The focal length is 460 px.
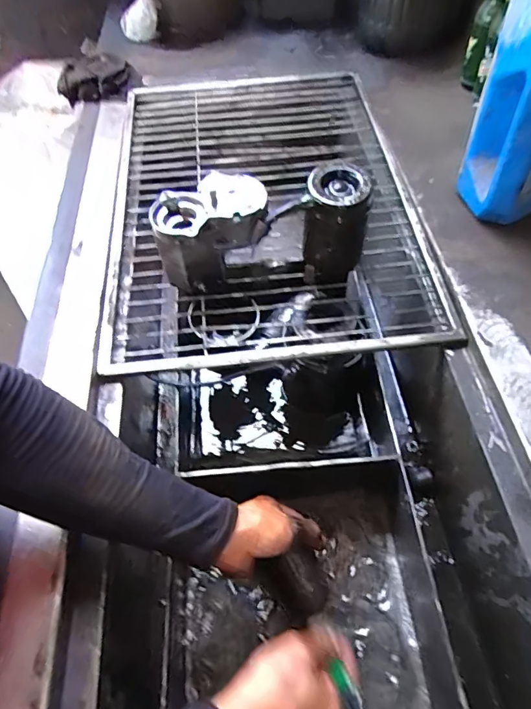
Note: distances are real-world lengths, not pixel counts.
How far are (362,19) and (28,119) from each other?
0.886 metres

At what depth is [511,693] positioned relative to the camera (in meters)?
0.476

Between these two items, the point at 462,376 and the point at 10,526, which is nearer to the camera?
the point at 10,526

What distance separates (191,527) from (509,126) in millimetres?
549

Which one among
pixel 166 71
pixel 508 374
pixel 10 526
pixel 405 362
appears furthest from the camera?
pixel 166 71

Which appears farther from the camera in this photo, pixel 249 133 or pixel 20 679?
pixel 249 133

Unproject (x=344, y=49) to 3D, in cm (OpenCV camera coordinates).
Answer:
(16.8, -65.0, 97.7)

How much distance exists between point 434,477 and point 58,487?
466 millimetres

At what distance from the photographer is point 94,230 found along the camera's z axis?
881mm

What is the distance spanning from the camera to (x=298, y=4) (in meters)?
1.024

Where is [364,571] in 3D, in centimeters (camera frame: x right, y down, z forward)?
(12.3, 26.8, 56.7)

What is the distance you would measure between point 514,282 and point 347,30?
0.720 metres

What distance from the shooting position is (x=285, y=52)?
98.4 cm

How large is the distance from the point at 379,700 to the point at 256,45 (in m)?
1.156

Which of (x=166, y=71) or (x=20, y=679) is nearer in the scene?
(x=20, y=679)

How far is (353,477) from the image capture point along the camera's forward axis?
2.047ft

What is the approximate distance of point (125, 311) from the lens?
59.7cm

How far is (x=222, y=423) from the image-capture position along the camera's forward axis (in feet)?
3.028

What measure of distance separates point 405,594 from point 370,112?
2.462ft

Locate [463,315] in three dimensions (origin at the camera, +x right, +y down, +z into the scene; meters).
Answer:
(0.237, -0.046, 0.548)

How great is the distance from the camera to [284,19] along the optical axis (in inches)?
42.12

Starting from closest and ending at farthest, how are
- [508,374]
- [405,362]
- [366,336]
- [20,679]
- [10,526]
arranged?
[20,679] → [10,526] → [508,374] → [366,336] → [405,362]

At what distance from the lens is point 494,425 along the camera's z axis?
0.489 m
